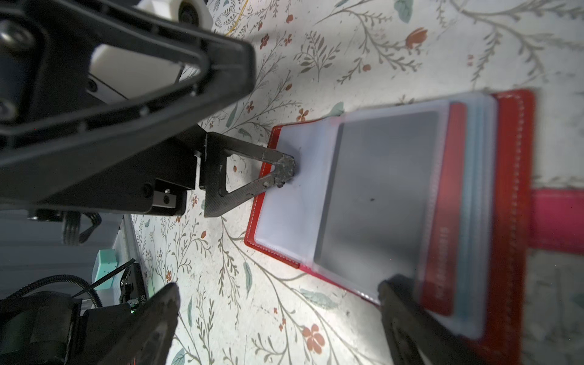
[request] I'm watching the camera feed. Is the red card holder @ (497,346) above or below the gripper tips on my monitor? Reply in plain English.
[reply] The red card holder @ (497,346) appears below the gripper tips in the image.
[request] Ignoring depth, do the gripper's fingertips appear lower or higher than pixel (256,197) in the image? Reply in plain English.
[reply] In the image, the gripper's fingertips appear lower than pixel (256,197).
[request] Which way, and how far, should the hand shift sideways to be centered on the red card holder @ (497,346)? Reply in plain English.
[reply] From here, 8.0 centimeters right.
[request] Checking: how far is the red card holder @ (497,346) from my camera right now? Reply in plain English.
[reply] It's about 7.7 centimeters away.
